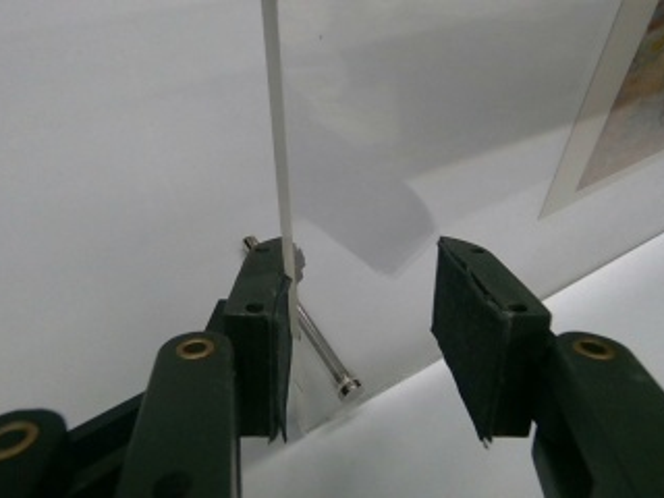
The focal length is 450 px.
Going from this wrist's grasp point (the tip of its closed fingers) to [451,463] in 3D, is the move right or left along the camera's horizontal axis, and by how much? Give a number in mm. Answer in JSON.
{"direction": "right", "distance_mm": 29}

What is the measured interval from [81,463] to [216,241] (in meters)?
0.110

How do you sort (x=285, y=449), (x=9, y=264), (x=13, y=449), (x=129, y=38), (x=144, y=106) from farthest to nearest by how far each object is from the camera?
1. (x=129, y=38)
2. (x=144, y=106)
3. (x=9, y=264)
4. (x=285, y=449)
5. (x=13, y=449)

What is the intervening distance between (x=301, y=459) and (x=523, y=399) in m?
0.073

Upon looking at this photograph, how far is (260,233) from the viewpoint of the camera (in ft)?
0.562

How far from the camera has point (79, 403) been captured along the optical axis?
0.127 meters

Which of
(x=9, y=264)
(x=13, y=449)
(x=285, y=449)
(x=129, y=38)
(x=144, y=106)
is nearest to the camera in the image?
(x=13, y=449)

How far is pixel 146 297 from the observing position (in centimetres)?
15.0

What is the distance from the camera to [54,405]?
126mm

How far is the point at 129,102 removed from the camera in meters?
0.205

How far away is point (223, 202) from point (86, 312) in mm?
64

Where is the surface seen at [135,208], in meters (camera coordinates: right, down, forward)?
(-0.075, -0.016, 0.170)

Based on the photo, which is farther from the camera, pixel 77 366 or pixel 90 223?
pixel 90 223

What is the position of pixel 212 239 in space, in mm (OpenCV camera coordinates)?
(-45, -3, 167)

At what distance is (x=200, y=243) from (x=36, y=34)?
0.536 feet

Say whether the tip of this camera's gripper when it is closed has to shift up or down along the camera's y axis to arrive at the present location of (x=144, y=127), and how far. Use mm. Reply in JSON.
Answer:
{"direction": "up", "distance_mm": 61}

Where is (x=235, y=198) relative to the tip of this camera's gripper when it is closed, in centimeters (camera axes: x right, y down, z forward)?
(-4.5, -2.8, 6.6)

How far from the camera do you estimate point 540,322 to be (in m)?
0.074

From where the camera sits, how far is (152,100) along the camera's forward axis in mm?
207

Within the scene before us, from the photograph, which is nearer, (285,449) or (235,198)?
(285,449)

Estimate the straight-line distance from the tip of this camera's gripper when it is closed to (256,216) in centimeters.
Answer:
7.4

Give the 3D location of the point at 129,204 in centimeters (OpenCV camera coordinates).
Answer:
(-7.8, -1.7, 17.1)

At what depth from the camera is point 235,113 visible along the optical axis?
20.9 centimetres

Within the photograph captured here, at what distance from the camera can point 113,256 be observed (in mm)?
157

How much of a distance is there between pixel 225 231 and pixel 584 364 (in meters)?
0.131

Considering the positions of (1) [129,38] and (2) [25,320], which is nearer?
(2) [25,320]

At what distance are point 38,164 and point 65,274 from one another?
5.7 cm
